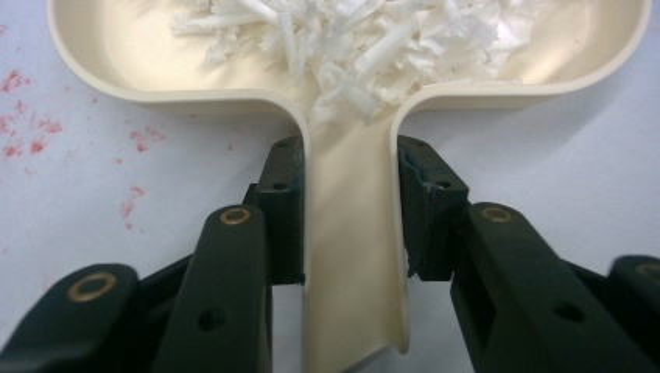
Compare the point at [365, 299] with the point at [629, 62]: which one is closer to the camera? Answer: the point at [365, 299]
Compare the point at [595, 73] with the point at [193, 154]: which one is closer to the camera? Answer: the point at [595, 73]
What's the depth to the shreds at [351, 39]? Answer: 10.0 centimetres
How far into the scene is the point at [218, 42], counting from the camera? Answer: 10.8 centimetres
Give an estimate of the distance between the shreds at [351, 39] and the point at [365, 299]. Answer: 7.5 centimetres
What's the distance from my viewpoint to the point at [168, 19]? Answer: 11.0 centimetres
